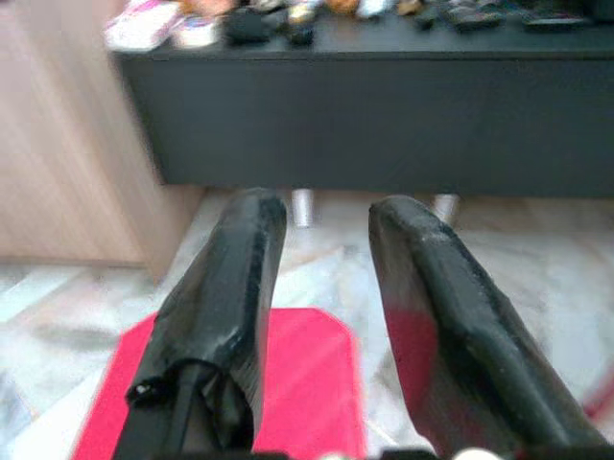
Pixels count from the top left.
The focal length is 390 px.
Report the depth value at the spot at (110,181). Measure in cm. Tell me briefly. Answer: Depth: 82.5 cm.
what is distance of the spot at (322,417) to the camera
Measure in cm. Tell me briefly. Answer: Around 35.0 cm.
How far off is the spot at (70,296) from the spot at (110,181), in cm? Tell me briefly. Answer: It's about 40.5 cm.
